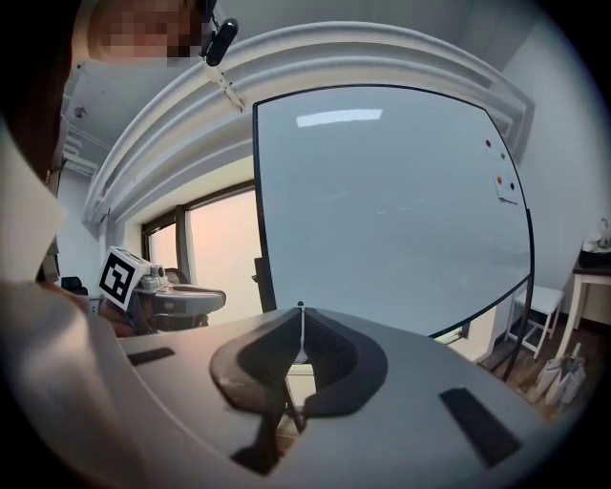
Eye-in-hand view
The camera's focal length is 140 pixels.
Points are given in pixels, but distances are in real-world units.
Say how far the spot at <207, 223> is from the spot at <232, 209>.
32.3 cm
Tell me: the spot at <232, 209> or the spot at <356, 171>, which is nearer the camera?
the spot at <356, 171>
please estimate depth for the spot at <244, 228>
118.3 cm
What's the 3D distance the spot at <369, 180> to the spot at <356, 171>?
4.3 cm
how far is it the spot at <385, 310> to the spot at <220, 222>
140.0 cm
